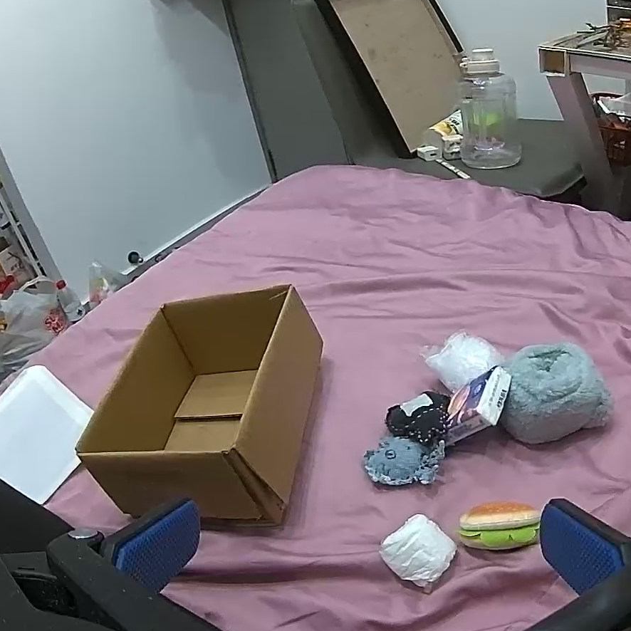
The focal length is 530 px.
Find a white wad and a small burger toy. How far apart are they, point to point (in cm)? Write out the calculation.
White wad: pixel (419, 550), depth ~ 34.3 cm
Small burger toy: pixel (499, 525), depth ~ 34.0 cm
Difference in the image plane ~ 5.6 cm
Depth difference = 34.3 - 34.0 = 0.3 cm
Total distance = sqrt(difference in the image plane**2 + depth difference**2) = sqrt(5.6**2 + 0.3**2) = 5.6 cm
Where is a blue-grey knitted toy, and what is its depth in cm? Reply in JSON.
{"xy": [401, 461], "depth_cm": 40.9}
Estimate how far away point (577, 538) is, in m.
0.109
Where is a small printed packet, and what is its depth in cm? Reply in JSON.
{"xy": [478, 403], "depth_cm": 38.8}
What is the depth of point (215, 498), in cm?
36.9
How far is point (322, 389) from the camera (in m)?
0.504
